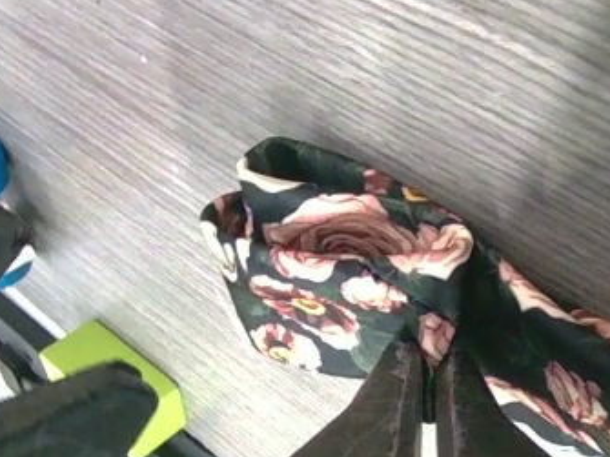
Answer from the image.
Next, the distance between the spot at pixel (x=534, y=203) and the spot at pixel (x=117, y=186).
(1) 242 millimeters
(2) 53 millimeters
(3) 146 millimeters
(4) 88 millimeters
(3)
Distance from camera to the spot at pixel (x=173, y=361) minus distance to the spot at pixel (x=20, y=33): what is it?
(1) 34 millimeters
(2) 58 millimeters
(3) 100 millimeters
(4) 20 millimeters
(2)
Does the gap between the lens and the spot at pixel (x=596, y=388) exceed 250 millimeters?
(1) No
(2) Yes
(1)
